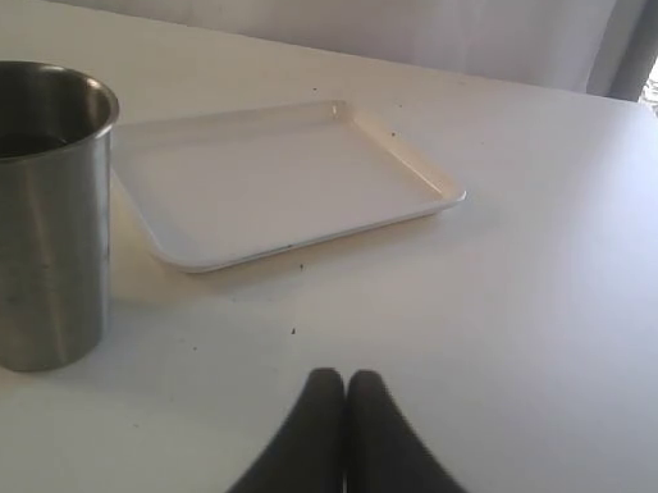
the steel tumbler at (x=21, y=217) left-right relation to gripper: left
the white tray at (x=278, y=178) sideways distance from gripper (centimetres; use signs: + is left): +4.3
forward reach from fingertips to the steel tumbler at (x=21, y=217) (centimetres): 13.3
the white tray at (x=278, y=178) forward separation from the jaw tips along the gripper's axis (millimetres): 370
